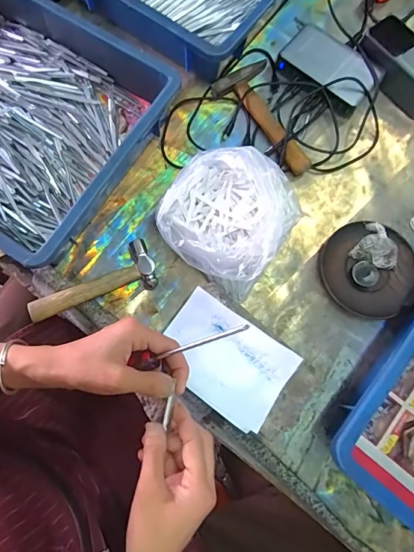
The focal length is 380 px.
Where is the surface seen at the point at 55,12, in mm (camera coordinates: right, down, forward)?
(-193, -334, 446)

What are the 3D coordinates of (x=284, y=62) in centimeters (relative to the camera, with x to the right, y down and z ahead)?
(10.3, -29.4, 51.6)

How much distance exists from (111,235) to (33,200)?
0.347ft

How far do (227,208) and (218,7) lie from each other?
0.292m

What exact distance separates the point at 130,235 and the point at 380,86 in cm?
38.9

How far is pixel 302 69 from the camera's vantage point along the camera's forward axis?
50.7 cm

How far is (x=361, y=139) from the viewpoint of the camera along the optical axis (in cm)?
51.4

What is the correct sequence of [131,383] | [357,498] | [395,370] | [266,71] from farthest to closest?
[266,71] → [357,498] → [395,370] → [131,383]

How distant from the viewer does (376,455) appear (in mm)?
439

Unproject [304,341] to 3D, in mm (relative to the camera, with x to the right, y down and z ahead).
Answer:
(111, 75, 464)

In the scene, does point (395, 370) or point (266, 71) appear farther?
point (266, 71)

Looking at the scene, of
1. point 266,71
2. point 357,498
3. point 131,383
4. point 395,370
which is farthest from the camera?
point 266,71

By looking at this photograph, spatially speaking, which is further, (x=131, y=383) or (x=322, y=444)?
(x=322, y=444)

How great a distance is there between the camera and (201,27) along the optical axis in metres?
0.485

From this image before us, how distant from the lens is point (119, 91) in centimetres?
50.0

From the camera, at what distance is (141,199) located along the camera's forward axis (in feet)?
1.571

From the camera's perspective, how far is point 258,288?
471 millimetres

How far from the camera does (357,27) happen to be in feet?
1.799

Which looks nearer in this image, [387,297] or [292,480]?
[292,480]

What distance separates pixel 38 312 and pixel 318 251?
0.344 metres

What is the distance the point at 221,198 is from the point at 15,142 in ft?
0.895

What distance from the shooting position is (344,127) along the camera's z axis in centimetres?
52.4

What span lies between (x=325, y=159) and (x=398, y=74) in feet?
0.494
